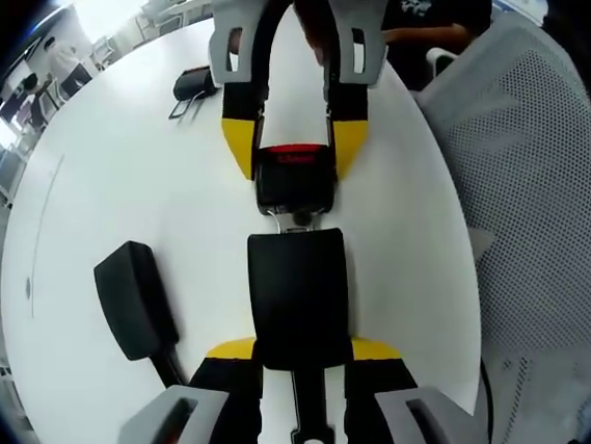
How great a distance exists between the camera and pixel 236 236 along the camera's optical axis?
0.137 m

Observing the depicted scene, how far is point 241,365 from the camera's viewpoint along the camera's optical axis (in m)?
0.071

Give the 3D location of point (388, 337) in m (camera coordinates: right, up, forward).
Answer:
(0.056, -0.069, 0.112)

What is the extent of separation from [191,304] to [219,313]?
2.1cm

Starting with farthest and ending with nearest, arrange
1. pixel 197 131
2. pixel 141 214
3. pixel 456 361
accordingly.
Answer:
1. pixel 197 131
2. pixel 141 214
3. pixel 456 361

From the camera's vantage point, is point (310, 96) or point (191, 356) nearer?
point (191, 356)

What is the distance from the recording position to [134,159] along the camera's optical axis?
0.168 metres

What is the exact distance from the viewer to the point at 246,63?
0.098 m

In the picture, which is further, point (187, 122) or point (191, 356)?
point (187, 122)

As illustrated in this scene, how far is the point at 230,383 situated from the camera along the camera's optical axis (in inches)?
2.35

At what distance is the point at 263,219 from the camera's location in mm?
140

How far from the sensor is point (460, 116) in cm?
15.5

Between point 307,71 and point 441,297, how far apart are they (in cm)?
24.2

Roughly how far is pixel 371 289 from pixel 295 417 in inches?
3.76

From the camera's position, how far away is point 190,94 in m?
0.184

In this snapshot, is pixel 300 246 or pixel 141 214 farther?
pixel 141 214

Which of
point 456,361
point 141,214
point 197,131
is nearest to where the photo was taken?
point 456,361

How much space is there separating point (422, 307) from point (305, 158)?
0.394 ft

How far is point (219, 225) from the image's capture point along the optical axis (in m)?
0.141

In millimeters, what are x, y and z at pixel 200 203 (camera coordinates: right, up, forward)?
(-67, 14, 147)

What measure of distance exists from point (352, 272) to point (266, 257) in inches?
2.12

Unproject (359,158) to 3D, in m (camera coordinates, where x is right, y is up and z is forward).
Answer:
(0.047, 0.047, 0.154)

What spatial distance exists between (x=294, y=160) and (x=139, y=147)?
16.8 cm
